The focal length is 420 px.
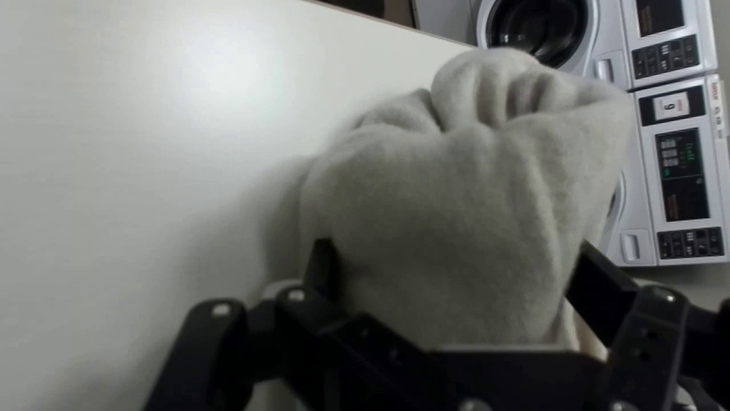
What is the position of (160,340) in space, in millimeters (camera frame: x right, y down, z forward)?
(-63, 40, 127)

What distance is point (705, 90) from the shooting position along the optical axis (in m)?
1.587

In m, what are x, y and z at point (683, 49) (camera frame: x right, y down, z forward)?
(1.206, -0.603, 1.601)

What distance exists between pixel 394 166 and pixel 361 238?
28 millimetres

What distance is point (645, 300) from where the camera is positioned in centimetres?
11.2

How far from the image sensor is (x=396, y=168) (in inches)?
5.70

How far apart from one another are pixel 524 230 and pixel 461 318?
0.118ft

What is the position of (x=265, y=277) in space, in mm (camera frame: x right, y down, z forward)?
(-39, 27, 159)

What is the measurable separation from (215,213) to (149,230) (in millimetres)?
23

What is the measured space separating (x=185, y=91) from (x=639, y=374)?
14.8 centimetres

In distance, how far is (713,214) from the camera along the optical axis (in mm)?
1615

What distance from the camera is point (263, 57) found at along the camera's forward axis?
170mm

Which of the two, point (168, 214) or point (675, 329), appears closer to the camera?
point (675, 329)

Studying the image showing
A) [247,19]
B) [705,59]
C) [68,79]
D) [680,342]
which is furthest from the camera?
[705,59]

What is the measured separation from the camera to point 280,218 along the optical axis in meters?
0.168

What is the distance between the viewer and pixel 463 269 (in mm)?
139

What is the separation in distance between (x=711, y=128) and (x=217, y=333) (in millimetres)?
2032

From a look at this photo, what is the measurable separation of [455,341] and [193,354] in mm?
86

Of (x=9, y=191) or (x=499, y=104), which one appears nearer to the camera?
(x=9, y=191)

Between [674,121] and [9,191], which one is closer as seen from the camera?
[9,191]

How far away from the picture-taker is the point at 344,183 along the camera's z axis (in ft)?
0.490

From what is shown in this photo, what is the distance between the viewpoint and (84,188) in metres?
0.116

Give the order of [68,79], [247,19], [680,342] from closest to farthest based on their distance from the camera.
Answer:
[680,342] → [68,79] → [247,19]
